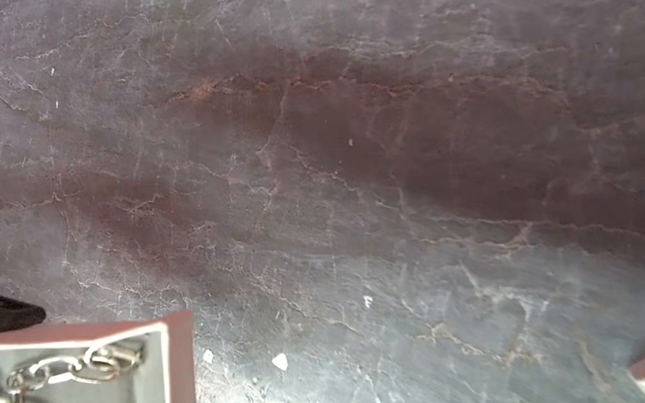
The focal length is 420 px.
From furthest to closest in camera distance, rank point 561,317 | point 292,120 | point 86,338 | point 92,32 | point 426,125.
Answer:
1. point 92,32
2. point 292,120
3. point 426,125
4. point 561,317
5. point 86,338

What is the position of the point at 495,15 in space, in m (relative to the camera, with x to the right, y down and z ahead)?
(0.078, -0.082, 0.233)

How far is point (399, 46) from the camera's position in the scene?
0.243 meters

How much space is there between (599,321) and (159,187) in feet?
0.791

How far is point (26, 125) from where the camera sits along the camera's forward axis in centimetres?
32.4

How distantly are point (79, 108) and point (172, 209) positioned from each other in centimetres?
12.5

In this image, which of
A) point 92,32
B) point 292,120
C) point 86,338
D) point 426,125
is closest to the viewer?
point 86,338

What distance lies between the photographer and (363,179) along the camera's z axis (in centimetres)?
24.0

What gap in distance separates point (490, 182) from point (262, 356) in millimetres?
144

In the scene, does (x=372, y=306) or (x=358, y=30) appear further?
(x=358, y=30)

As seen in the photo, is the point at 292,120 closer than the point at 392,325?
No

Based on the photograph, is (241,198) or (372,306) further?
(241,198)

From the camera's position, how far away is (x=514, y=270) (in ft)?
0.710

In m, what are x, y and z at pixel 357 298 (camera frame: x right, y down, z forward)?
(0.016, 0.048, 0.233)

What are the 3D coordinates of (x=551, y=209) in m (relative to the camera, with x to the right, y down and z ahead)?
(0.096, 0.004, 0.216)

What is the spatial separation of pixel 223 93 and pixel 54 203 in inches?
6.63

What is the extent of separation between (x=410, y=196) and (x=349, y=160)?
0.119 ft

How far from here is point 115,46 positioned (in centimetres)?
30.3

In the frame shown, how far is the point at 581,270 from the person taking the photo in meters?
0.211

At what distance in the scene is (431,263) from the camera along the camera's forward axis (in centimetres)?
22.5

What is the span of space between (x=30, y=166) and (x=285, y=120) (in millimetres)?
233

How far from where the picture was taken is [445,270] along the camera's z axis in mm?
224

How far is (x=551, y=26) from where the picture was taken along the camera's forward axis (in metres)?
0.226
